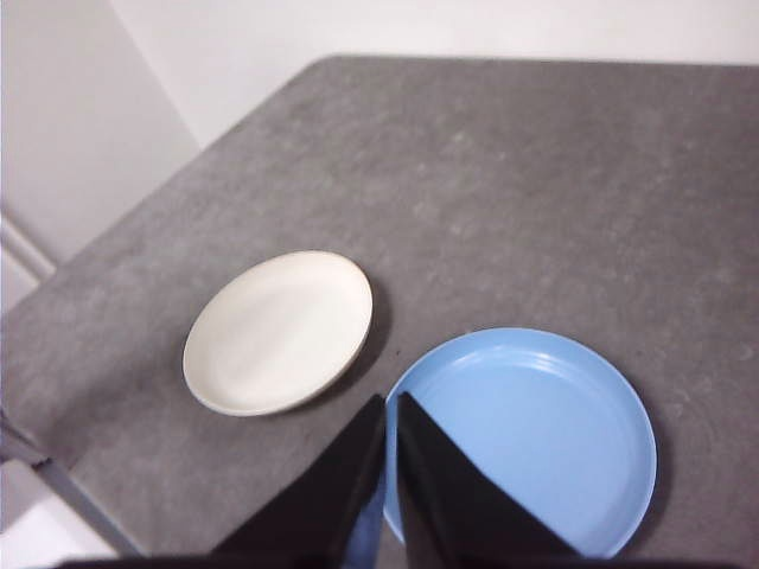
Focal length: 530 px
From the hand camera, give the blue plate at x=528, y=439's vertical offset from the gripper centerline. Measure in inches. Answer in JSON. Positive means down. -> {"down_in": 7}
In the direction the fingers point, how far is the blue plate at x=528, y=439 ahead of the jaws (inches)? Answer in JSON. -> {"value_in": 9}
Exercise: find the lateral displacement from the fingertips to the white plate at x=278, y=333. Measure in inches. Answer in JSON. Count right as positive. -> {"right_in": -5}
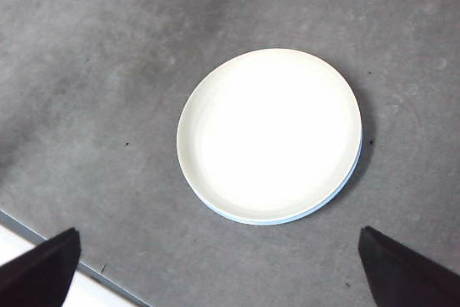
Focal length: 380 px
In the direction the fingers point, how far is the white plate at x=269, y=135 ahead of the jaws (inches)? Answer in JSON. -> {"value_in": 12}
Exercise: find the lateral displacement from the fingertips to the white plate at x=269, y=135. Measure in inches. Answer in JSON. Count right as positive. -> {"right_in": 2}
